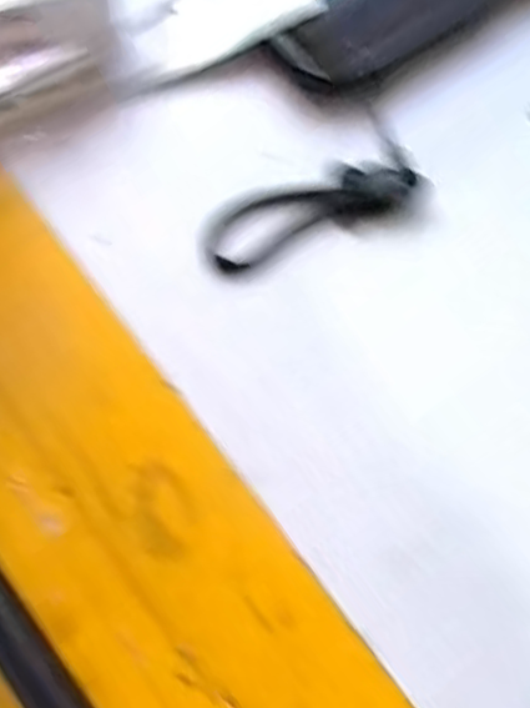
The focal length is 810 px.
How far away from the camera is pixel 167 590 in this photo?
0.27 meters

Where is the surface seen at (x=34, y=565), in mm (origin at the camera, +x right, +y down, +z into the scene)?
(-78, 71, 270)

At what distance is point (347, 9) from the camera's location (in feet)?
1.06

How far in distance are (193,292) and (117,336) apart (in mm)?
33

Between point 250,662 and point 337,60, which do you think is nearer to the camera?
point 250,662

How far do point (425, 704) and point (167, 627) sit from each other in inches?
3.40

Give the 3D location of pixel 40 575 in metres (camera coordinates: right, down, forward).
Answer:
(-0.075, 0.074, 0.269)

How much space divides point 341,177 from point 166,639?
0.585 ft

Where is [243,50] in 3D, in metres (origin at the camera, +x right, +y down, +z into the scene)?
(-0.008, -0.120, 0.321)

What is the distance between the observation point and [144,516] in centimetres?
27.3

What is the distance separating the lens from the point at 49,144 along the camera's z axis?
31.8 centimetres

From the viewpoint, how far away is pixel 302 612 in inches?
10.39

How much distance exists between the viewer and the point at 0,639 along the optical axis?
0.27 metres

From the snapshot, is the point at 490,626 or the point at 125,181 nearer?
the point at 490,626

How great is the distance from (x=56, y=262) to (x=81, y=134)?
0.187 ft

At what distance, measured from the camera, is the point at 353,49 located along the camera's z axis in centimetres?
31.9

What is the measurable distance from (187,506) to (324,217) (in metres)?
0.12

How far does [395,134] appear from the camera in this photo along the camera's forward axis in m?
0.31

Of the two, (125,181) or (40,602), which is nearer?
(40,602)

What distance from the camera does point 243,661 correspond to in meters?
0.26
